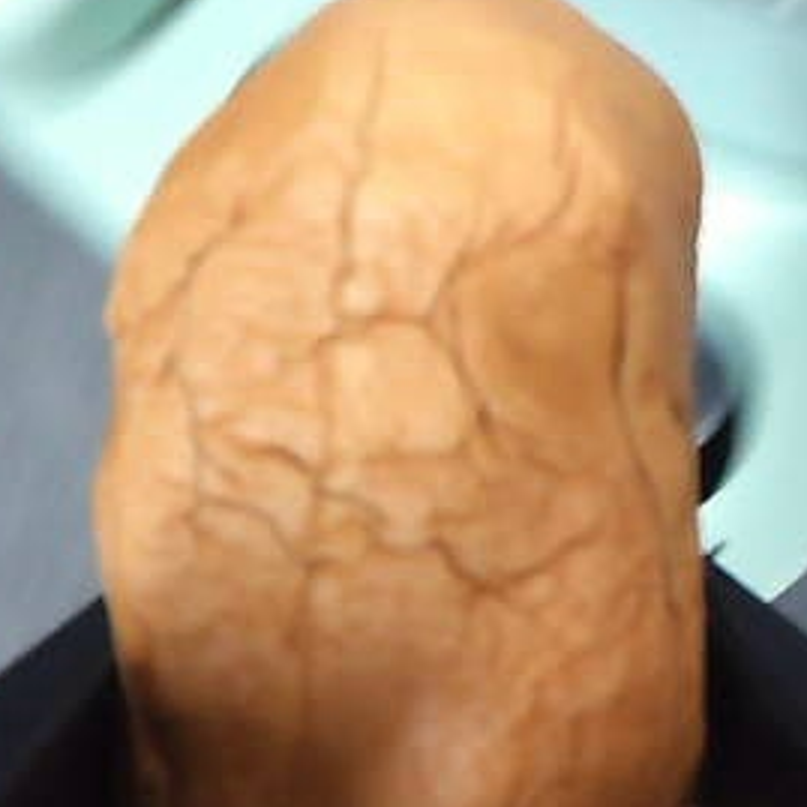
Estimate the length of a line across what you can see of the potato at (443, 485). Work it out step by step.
Physical span: about 4.4 cm
Edges: (97, 485), (697, 485)
Span in pixels = 697 - 97 = 600 px
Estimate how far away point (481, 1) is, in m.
0.103
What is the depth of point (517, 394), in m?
0.092
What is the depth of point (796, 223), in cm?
29.3
